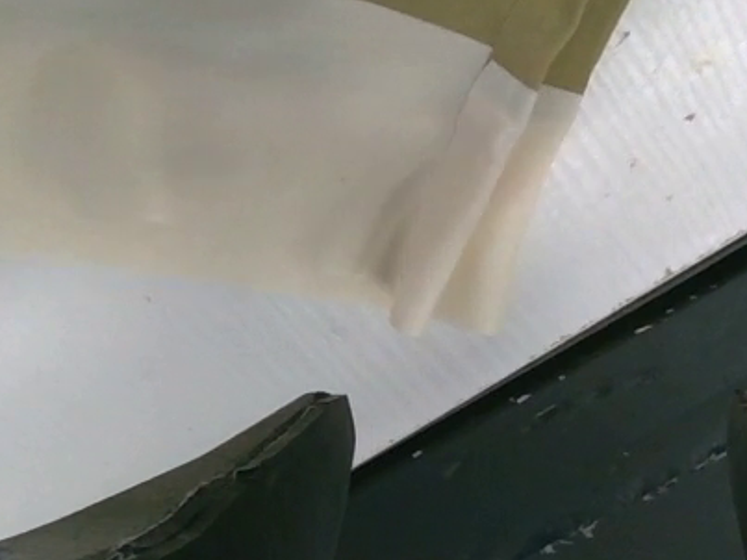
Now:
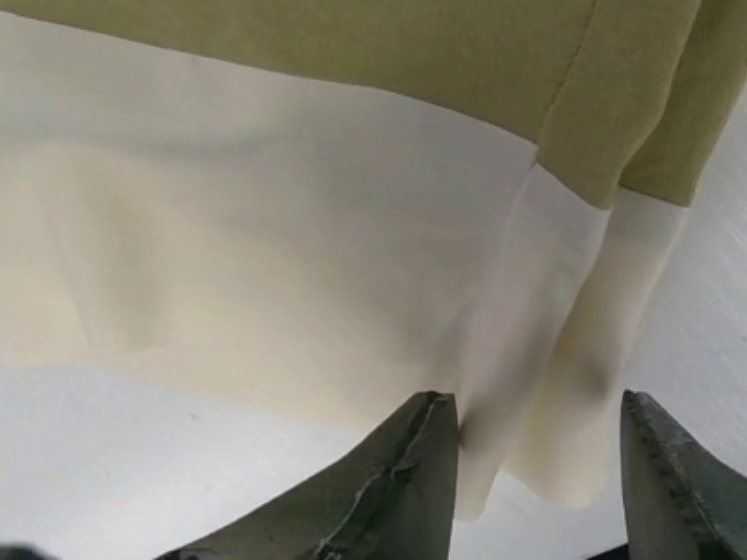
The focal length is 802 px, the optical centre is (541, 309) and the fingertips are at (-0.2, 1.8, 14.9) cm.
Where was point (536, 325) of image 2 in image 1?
[475, 186]
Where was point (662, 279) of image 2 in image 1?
[563, 149]
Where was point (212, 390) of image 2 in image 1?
[176, 267]
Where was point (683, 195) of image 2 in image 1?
[580, 87]
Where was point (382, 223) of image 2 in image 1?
[364, 108]
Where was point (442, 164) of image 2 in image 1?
[417, 61]
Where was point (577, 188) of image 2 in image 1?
[520, 79]
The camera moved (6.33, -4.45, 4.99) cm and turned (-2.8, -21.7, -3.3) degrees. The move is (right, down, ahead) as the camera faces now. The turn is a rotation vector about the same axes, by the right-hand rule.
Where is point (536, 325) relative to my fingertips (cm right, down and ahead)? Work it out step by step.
Match in image 1: (475, 186)
Lens distortion: small
With the camera's turn undone = (475, 186) rotated by (2.8, 21.7, 3.3) degrees = (796, 144)
Shift in x = 796 − 536 = 260 px
Pixels from centre = 796 − 541 = 255 px
Depth = (focal length × move right − pixels from centre × move ahead) / shift = (802 × 6.33 − 255 × 4.99) / 260 = (5076.66 − 1272.45) / 260 = 3804.21 / 260 = 14.6 cm
Right of the camera = (x − centre x) × depth / focal length = (536 − 541) × 14.6 / 802 = -0.1 cm
Down from the camera = (y − centre y) × depth / focal length = (325 − 309) × 14.6 / 802 = 0.3 cm
From the fingertips = (right, down, depth) − fingertips = (-0.1, 0.3, 14.6) − (-0.2, 1.8, 14.9) = (0.1, -1.5, -0.3) cm
Between the fingers? maybe
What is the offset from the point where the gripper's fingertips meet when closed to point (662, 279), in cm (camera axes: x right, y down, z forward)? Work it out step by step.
Match in image 1: (563, 149)
Lens distortion: small
With the camera's turn undone = (563, 149) rotated by (2.8, 21.7, 3.3) degrees = (900, 102)
Shift in x = 900 − 662 = 238 px
Pixels from centre = 900 − 541 = 359 px
Depth = (focal length × move right − pixels from centre × move ahead) / shift = (802 × 6.33 − 359 × 4.99) / 238 = (5076.66 − 1791.41) / 238 = 3285.25 / 238 = 13.8 cm
Right of the camera = (x − centre x) × depth / focal length = (662 − 541) × 13.8 / 802 = 2.1 cm
Down from the camera = (y − centre y) × depth / focal length = (279 − 309) × 13.8 / 802 = -0.5 cm
From the fingertips = (right, down, depth) − fingertips = (2.1, -0.5, 13.8) − (-0.2, 1.8, 14.9) = (2.3, -2.3, -1.1) cm
Between the fingers? no
